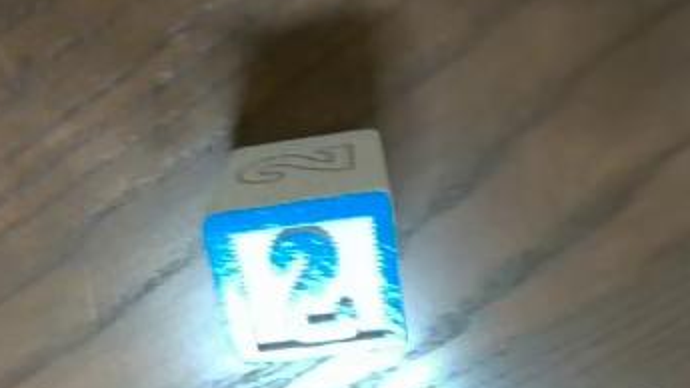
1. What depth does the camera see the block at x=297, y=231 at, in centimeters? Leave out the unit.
9.9
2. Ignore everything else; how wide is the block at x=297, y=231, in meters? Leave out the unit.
0.029
